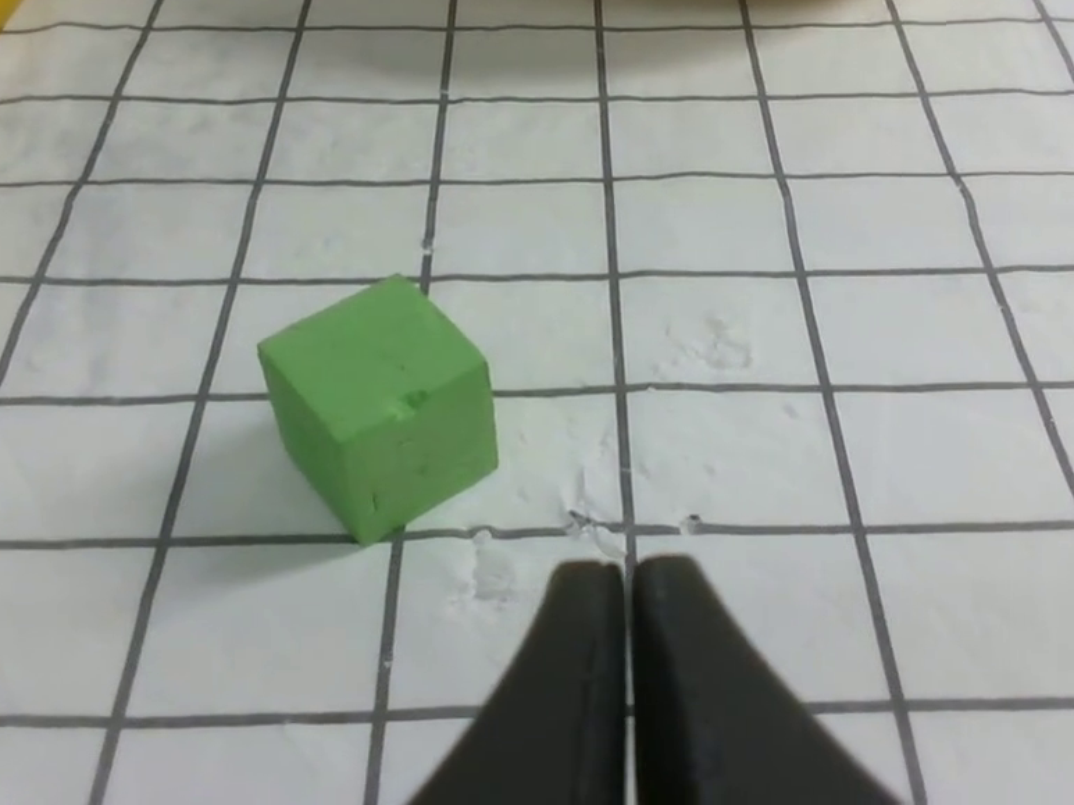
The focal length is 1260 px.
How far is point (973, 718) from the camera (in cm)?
23.2
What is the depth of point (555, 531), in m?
0.262
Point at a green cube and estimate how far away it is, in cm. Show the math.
Location: (375, 371)
Endpoints: (327, 307), (444, 501)
Span in the image = √((444 - 327)² + (501 - 307)²) = 227 px
Physical span ≈ 4.7 cm
Distance from the camera = focal length · physical span / span in the image = 1260 · 4.7 / 227 = 26.1 cm
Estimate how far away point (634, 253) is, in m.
0.326
